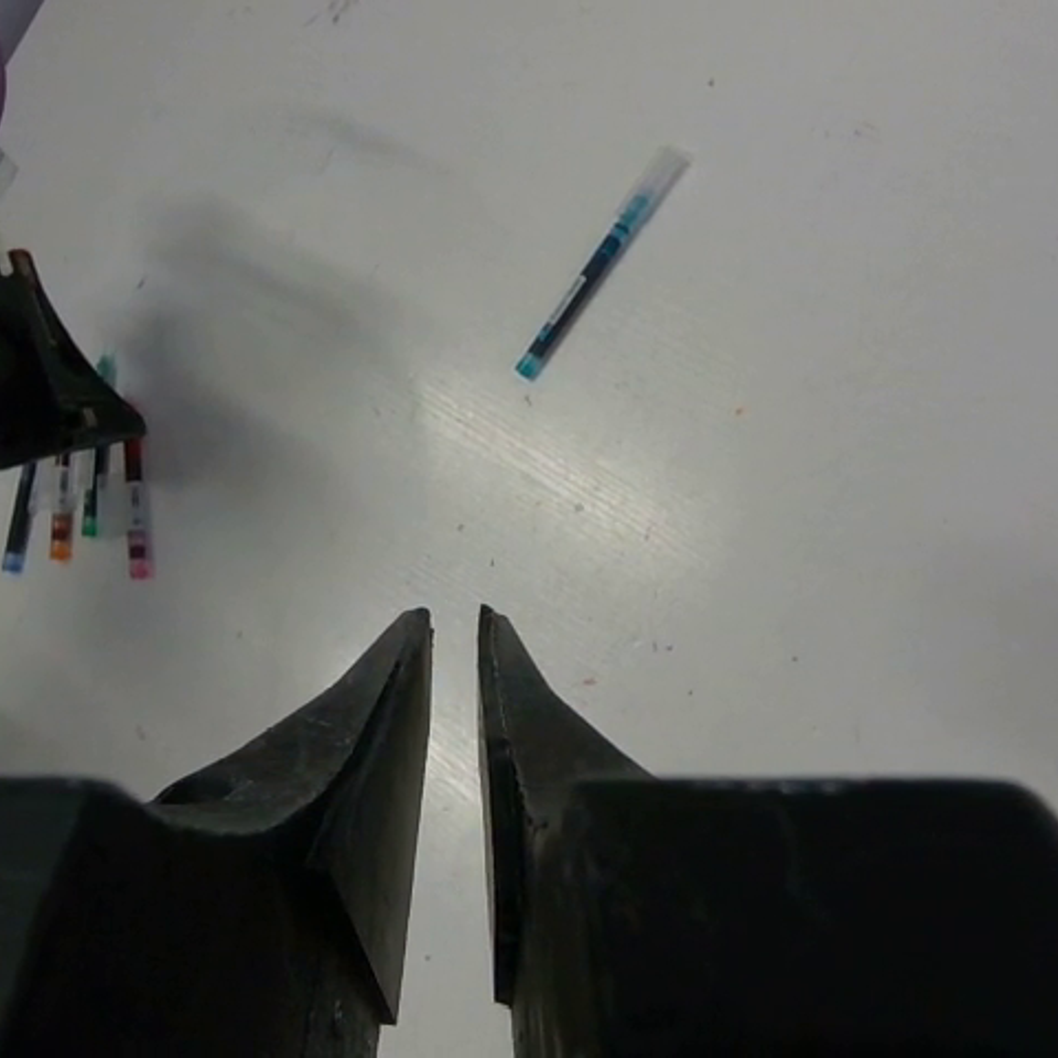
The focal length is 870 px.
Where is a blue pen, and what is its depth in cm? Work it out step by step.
Location: (653, 186)
Edges: (520, 374), (678, 151)
Size in the image = √((678 - 520)² + (374 - 151)²) = 273 px
True size ≈ 14.5 cm
Distance = focal length · true size / size in the image = 870 · 14.5 / 273 = 46.2 cm
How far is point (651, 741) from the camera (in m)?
0.409
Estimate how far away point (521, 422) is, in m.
0.457
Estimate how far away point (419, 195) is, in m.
0.500
